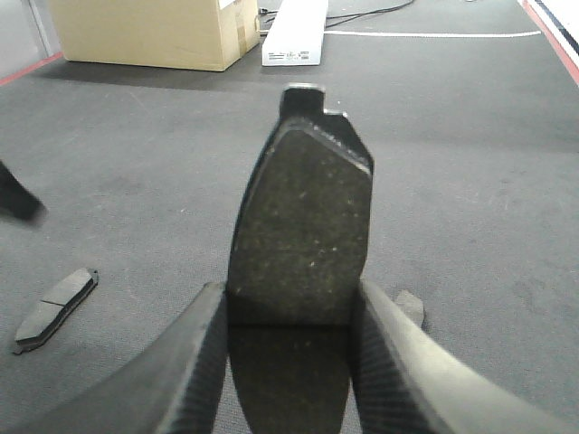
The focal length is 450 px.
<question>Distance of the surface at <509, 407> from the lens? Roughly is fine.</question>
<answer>69 mm</answer>
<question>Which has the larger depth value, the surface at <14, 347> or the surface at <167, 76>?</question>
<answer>the surface at <167, 76></answer>
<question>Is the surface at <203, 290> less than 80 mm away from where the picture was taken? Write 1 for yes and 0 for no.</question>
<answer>0</answer>
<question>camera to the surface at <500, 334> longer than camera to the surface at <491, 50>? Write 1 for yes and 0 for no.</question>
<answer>0</answer>
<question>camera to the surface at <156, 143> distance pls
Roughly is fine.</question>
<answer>783 mm</answer>
